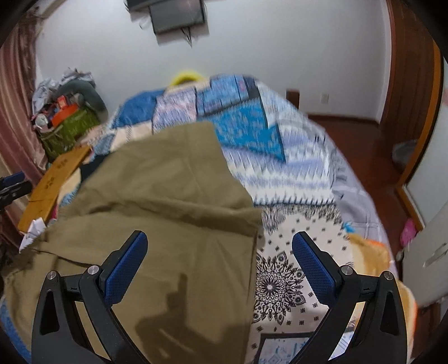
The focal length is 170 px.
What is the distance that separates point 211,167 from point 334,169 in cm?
26.3

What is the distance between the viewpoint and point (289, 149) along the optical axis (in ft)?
1.186

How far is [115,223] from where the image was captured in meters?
0.193

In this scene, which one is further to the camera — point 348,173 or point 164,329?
point 348,173

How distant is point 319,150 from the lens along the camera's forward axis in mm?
329

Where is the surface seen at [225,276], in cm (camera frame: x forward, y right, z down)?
(16.6, 0.7, 9.6)

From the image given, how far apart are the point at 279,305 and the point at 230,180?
0.645ft

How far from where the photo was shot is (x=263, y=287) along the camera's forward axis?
184 mm

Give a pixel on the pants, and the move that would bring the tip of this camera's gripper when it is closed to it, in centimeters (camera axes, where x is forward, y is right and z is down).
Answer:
(168, 196), offset (8.4, -6.5, -2.3)

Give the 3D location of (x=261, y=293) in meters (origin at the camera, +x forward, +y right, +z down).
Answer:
(0.176, 0.051, 0.130)

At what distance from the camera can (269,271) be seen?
206mm

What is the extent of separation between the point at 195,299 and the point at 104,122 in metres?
1.929

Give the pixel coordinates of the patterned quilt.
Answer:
[294, 252]

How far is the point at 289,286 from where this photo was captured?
18.2 centimetres

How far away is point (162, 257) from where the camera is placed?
0.551 feet

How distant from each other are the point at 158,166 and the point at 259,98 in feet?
1.267

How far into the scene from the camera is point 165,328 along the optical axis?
0.361 ft

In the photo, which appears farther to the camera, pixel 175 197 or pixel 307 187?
pixel 307 187

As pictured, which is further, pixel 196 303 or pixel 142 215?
pixel 142 215
